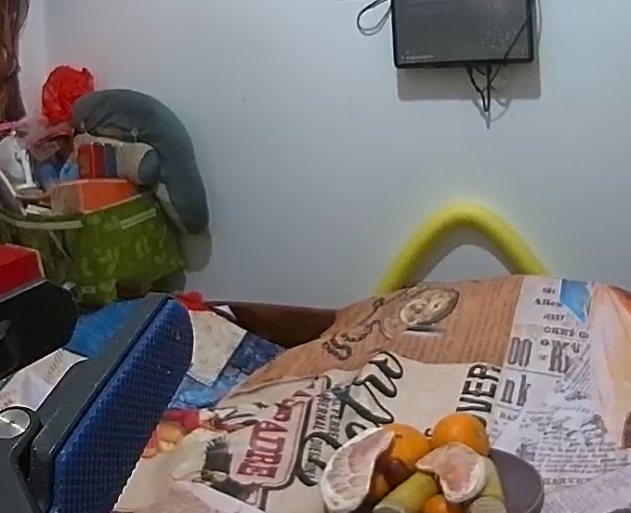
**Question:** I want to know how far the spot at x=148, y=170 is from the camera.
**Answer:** approx. 1.8m

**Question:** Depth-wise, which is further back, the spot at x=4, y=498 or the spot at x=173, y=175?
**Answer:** the spot at x=173, y=175

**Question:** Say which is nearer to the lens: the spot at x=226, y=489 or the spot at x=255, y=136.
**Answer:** the spot at x=226, y=489

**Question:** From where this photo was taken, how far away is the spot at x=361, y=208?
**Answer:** approx. 1.8m

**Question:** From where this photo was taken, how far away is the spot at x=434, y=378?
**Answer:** approx. 0.7m

